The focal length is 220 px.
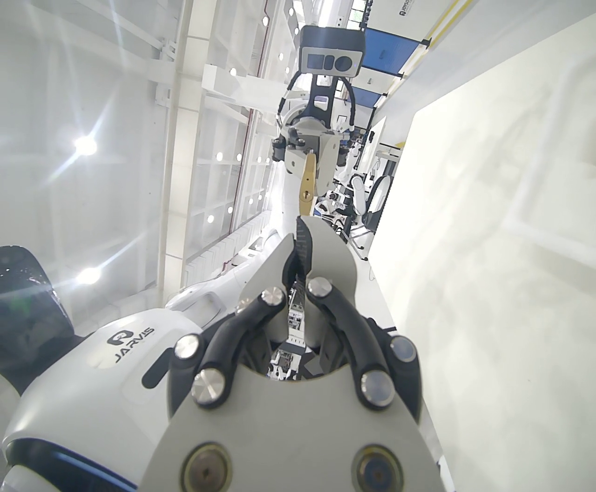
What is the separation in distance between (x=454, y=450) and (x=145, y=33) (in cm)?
426.0

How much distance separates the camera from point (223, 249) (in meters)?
5.54

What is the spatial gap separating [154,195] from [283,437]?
4294 millimetres

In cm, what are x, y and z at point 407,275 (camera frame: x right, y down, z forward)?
(28.3, 10.0, 57.5)

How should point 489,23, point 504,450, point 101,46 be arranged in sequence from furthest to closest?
point 101,46
point 489,23
point 504,450

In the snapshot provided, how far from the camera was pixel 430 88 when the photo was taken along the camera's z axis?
277.7 centimetres

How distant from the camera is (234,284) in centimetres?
56.4

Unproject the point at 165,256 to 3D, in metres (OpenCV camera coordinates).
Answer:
(-2.377, 0.352, 3.932)

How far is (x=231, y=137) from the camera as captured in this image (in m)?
4.79

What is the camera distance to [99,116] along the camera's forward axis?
2.45 metres

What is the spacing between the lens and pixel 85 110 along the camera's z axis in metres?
2.29

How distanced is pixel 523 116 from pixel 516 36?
1.95 metres

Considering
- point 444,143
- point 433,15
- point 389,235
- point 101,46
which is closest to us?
point 444,143

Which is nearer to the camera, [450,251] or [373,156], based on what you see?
[450,251]

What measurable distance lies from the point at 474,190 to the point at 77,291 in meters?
4.20

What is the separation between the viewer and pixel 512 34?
1369mm

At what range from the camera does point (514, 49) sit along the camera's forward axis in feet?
4.39

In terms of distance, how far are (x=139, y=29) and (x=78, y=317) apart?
12.763 feet

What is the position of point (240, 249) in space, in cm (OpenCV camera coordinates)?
(-158.3, 34.6, 611.2)

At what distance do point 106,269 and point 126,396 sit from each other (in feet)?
12.82

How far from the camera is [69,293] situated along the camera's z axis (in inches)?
107.18

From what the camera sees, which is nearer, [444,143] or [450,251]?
[450,251]

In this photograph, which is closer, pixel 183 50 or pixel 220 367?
pixel 220 367
